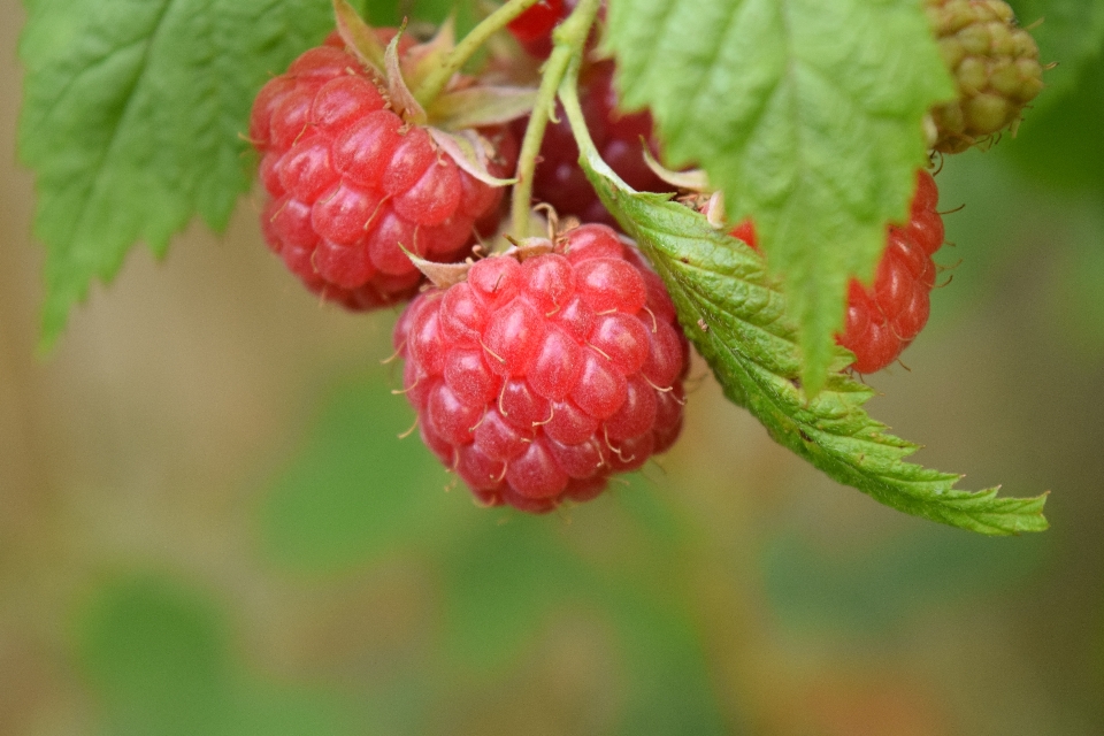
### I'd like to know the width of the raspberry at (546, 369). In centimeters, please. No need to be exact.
2 centimeters

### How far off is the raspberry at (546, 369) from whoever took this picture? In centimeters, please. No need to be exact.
10 centimeters

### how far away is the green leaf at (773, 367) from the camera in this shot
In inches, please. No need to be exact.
4 inches

